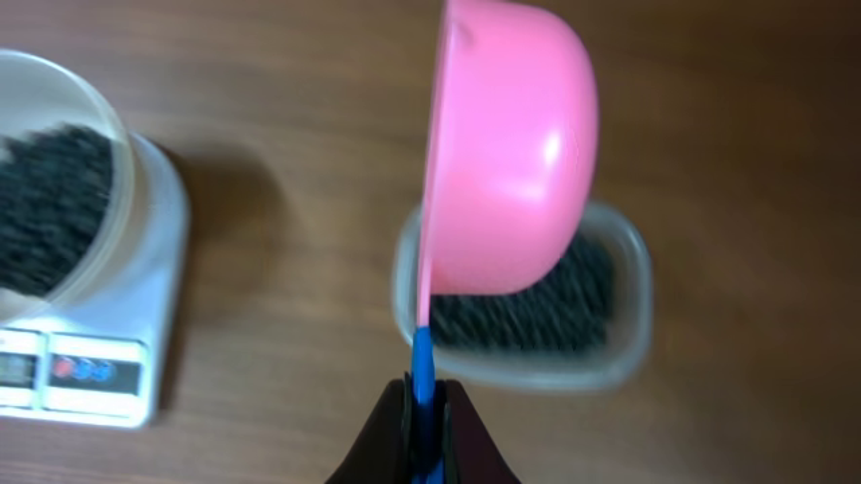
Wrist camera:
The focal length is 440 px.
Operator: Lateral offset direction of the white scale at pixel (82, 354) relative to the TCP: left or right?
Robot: Left.
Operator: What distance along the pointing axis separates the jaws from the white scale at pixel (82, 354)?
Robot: 173 mm or so.
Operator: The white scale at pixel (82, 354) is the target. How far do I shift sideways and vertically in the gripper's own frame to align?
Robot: Move 246 mm to the left and 130 mm down.
